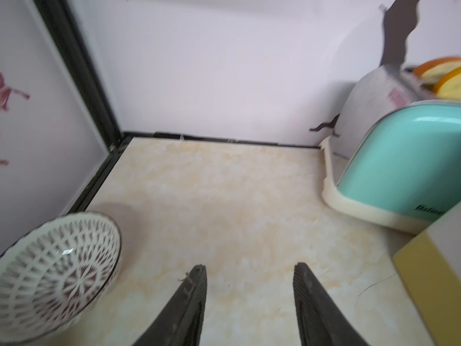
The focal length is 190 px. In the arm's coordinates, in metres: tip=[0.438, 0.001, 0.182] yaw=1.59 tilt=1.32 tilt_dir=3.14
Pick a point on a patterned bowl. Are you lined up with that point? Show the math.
Patterned bowl: at (46, 269)
Where the gripper would land if lowered vertically: (235, 342)
Gap right in the image ≈ -0.216 m
Gap up in the image ≈ 0.053 m
Image right, in the arm's axes = (cos(yaw), sin(yaw)) = (cos(1.59), sin(1.59)) = (-0.019, 1.000)
Image up, in the arm's axes = (-sin(yaw), cos(yaw)) = (-1.000, -0.019)
Move = gap right × image right + gap up × image up = -0.216 × (-0.019, 1.000) + 0.053 × (-1.000, -0.019) = (-0.049, -0.217) m
New position = tip + move = (0.438, 0.001) + (-0.049, -0.217) = (0.389, -0.216) m
Distance to move = √((-0.049)² + (-0.217)²) = 0.222 m
Lined up (within 0.02 m)? 0.222 ≥ 0.02, so no
